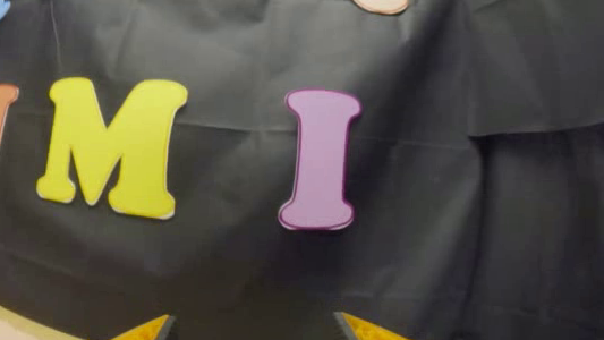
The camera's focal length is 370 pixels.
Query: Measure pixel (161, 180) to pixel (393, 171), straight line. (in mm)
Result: 507
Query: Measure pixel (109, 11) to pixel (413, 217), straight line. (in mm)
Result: 914
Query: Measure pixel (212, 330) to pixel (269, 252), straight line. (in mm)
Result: 248
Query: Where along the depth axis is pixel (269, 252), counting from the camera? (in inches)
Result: 29.9
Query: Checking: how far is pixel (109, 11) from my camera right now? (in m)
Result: 0.749
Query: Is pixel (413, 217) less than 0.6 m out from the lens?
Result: No.
